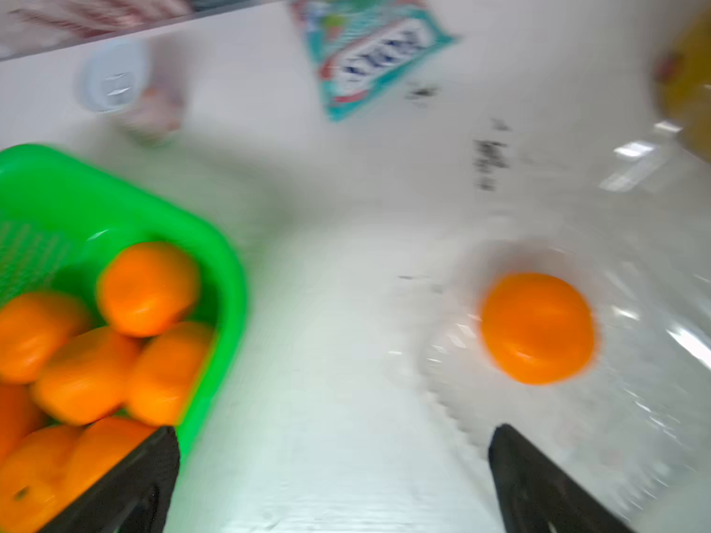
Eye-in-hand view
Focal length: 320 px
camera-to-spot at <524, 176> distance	29.8 cm
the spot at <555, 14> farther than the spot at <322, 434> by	5.1 cm
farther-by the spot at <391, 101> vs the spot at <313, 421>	4.7 cm
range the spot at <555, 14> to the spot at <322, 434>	43.4 cm
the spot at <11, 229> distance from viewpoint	25.8 cm
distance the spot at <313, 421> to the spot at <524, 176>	27.8 cm
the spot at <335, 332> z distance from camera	28.5 cm
